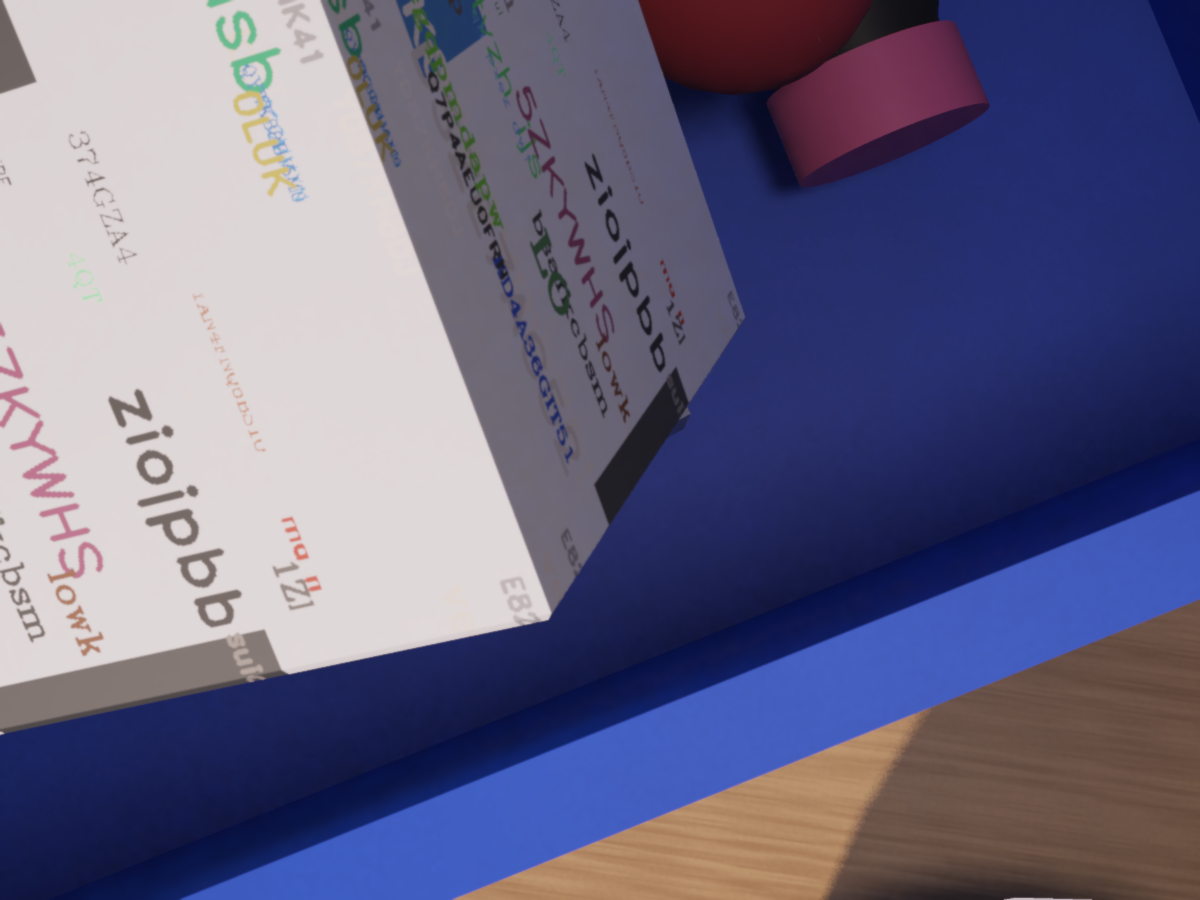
The depth of the spot at pixel 869,450 is 38 centimeters.
Given the spot at pixel 418,444 and the spot at pixel 631,259, the farther one from the lens is the spot at pixel 631,259.
Out of the spot at pixel 452,137 and the spot at pixel 52,841, closest to the camera is the spot at pixel 452,137.
